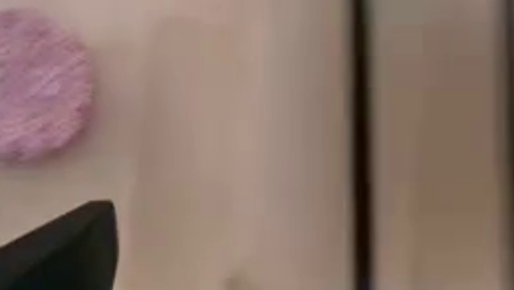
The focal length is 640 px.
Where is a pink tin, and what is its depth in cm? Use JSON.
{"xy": [16, 84], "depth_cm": 25.4}
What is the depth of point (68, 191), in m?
0.291
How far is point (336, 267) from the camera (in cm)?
31.8
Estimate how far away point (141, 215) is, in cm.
29.8
